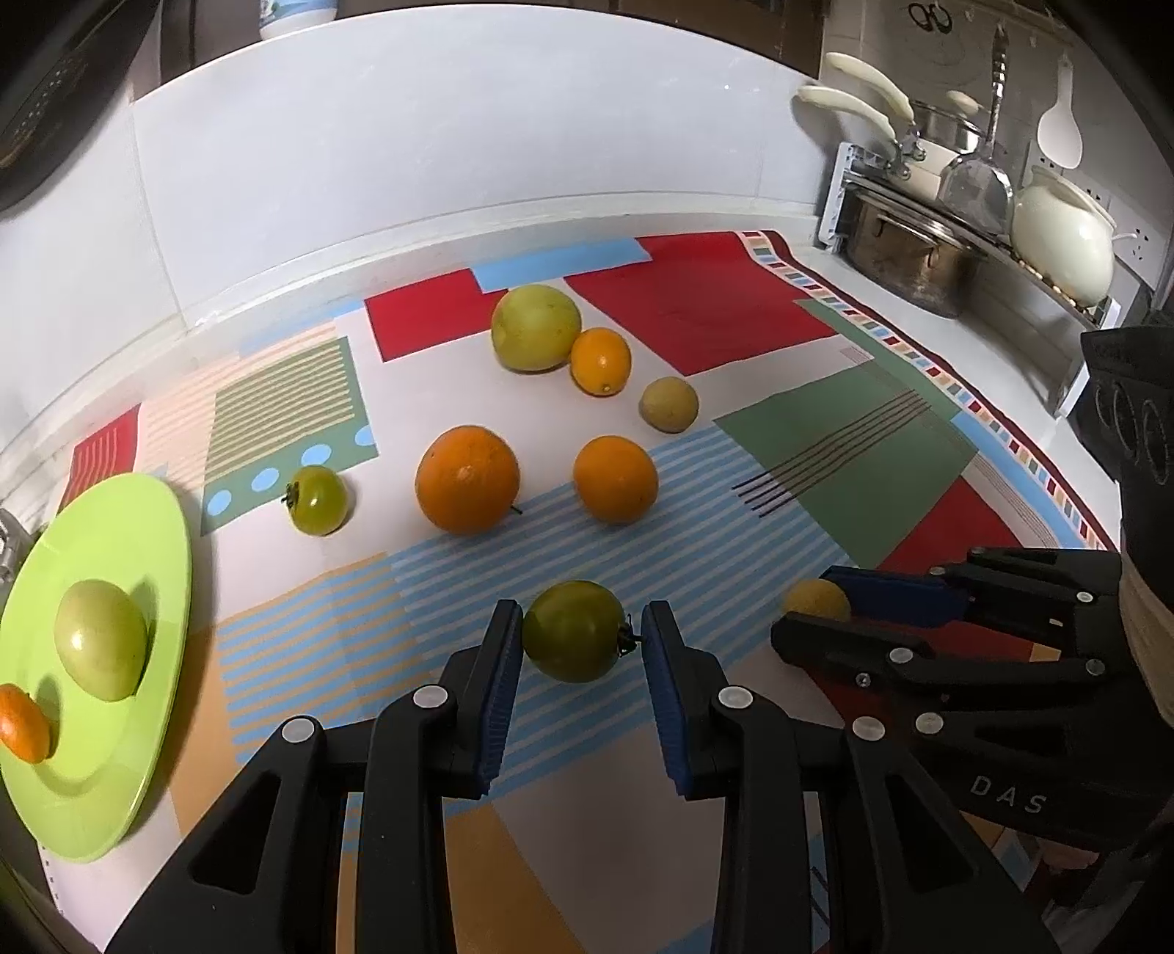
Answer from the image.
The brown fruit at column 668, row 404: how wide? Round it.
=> 0.03 m
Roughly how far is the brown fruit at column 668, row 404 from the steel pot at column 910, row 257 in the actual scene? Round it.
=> 0.47 m
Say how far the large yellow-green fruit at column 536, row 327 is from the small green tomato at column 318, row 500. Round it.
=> 0.14 m
